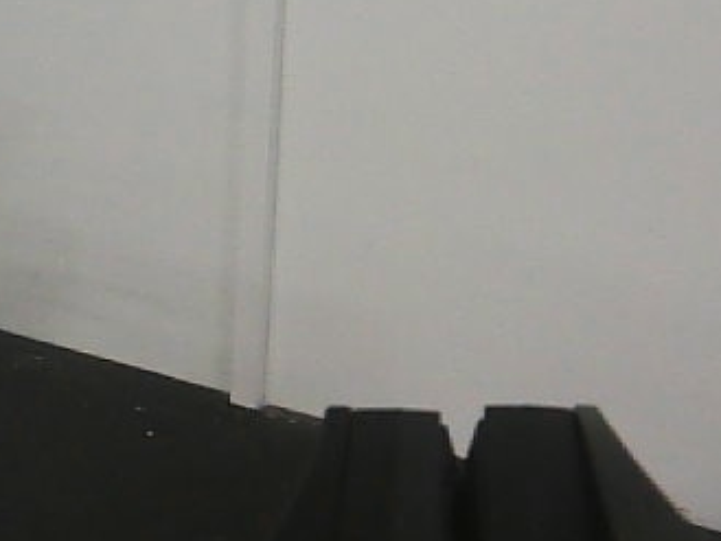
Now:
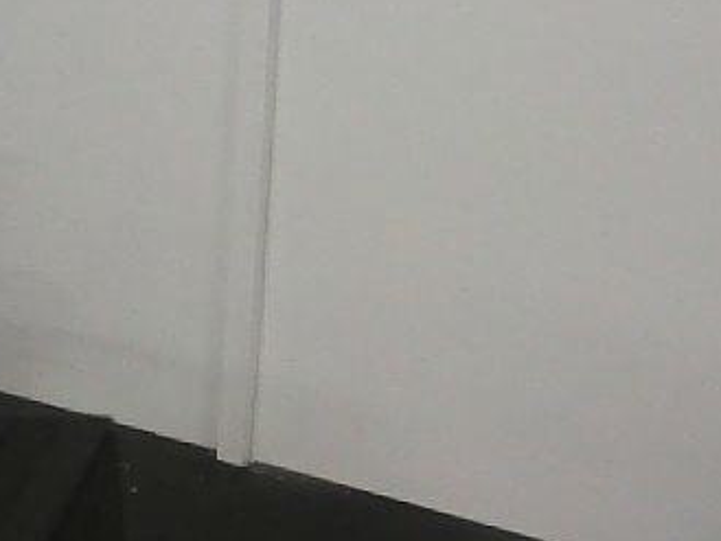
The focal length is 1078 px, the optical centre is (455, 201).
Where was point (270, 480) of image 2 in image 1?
[283, 423]
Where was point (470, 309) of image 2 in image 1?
[479, 261]
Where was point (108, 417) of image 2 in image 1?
[124, 361]
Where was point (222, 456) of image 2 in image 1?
[236, 399]
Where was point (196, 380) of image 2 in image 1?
[209, 326]
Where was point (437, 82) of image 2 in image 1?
[446, 34]
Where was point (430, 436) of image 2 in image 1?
[440, 384]
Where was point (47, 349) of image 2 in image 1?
[62, 295]
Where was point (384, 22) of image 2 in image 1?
out of view
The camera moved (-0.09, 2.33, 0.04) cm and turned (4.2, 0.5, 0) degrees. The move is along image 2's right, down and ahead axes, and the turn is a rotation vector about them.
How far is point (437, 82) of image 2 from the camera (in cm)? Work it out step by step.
Same point in image 1: (446, 34)
Lens distortion: small
Without the rotation = (446, 34) rotated by (-4.2, -0.5, 0) degrees = (437, 114)
Parallax in y = 114 - 82 = 32 px
Pixels from centre = 114 - 201 = -87 px
Depth = (focal length * move down - pixels from centre * move ahead) / parallax = (1078 * 2.33 - (-87) * 0.04) / 32 = (2511.74 - (-3.48)) / 32 = 2515.22 / 32 = 78.6 cm
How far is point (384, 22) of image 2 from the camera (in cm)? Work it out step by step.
Same point in image 1: out of view, so can't triangulate
Depth ~ 78.6 cm
